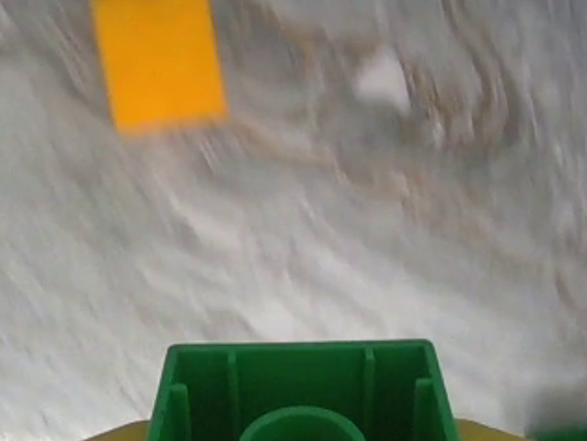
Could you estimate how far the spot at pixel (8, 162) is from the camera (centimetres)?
Close to 22.3 cm.
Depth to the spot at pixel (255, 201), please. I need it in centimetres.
24.8 cm from the camera.
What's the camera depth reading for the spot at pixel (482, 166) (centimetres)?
The spot at pixel (482, 166) sits about 27.1 cm away.
